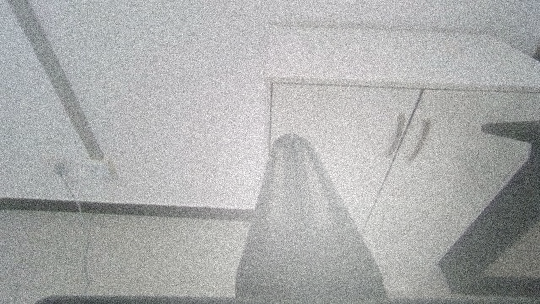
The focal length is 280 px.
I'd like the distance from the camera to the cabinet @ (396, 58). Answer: Roughly 18.6 in
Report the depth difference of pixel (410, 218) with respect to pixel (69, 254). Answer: Roughly -12.8 in
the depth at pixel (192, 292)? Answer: Roughly 33.6 in
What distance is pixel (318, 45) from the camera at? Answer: Roughly 20.0 in
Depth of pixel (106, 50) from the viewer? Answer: Roughly 25.5 in
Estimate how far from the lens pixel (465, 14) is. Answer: Roughly 23.2 in
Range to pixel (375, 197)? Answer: Roughly 22.8 in
